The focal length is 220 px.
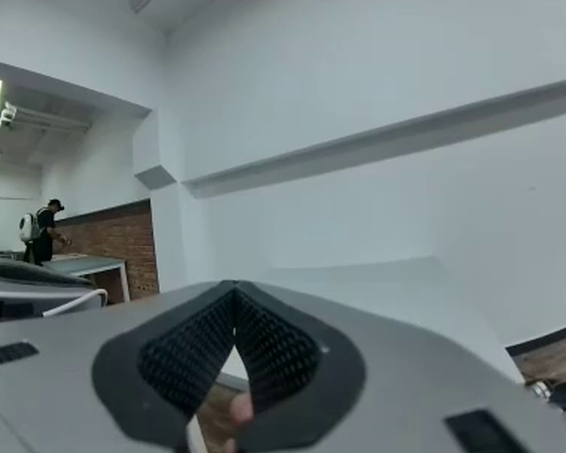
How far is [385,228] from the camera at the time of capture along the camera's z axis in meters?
1.340

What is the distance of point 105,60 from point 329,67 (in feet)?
5.468

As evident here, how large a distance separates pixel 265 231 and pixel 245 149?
592 mm

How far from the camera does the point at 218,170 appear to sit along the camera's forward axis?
5.028 ft

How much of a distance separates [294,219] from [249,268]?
1.691 ft

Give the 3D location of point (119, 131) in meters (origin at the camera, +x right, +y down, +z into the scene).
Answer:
(-1.925, -1.067, 2.062)

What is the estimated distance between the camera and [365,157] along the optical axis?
1.314 m

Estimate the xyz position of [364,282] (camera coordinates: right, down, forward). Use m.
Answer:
(0.391, 0.273, 1.117)

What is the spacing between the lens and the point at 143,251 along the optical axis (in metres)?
2.229

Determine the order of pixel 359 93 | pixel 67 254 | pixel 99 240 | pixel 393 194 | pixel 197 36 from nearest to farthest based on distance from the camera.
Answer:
pixel 359 93
pixel 393 194
pixel 197 36
pixel 99 240
pixel 67 254

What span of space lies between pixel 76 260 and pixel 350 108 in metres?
3.678

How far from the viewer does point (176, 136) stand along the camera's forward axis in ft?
5.360

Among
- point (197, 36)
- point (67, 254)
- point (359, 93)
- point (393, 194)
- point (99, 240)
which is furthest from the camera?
point (67, 254)

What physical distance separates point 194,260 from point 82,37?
198.6 cm

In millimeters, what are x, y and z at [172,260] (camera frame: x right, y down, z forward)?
(-909, 312, 1767)

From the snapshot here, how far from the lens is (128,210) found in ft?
7.426

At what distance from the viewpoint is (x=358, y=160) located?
4.361ft

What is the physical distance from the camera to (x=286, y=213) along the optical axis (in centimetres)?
154.5

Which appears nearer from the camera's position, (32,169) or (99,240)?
(99,240)

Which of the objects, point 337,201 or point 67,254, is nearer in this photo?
point 337,201

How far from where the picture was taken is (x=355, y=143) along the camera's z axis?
1.321 meters

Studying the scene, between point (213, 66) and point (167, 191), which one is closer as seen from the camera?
point (213, 66)

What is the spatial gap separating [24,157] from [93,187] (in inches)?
135.85
